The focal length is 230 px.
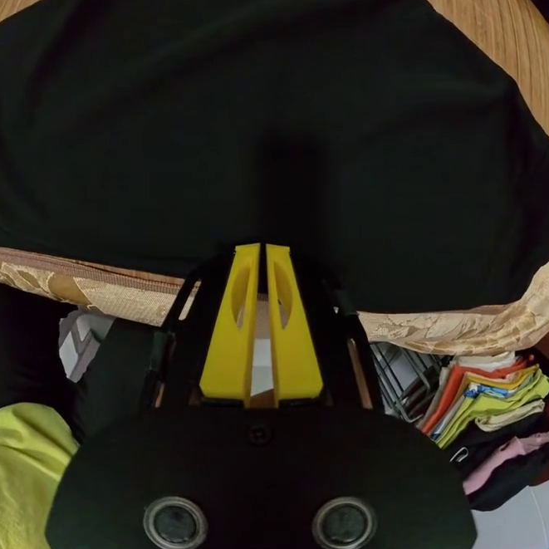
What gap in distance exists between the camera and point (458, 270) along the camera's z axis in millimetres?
240

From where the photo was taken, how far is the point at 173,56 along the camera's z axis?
10.8 centimetres

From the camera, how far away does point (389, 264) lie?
222 millimetres

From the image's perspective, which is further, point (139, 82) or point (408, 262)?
point (408, 262)

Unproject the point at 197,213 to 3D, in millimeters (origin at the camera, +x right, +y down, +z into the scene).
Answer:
(-62, -49, 176)

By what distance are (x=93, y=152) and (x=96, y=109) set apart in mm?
36

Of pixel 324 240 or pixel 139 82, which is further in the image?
pixel 324 240

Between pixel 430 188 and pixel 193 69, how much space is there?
0.228 meters

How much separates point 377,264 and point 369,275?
0.014 meters

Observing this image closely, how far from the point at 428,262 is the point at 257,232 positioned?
0.631 feet

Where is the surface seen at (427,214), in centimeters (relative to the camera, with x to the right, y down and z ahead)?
(15.3, -5.7, 19.8)

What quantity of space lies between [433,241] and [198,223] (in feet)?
0.776

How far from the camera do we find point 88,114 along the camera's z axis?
4.58 inches

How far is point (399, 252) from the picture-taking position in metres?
0.216

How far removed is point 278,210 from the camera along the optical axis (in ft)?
0.599

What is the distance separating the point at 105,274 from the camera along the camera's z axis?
19.8cm

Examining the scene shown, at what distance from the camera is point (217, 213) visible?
0.584ft

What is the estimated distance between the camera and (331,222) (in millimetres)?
193

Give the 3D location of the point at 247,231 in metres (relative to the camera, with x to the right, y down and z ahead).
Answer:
(-0.023, -0.036, 0.189)
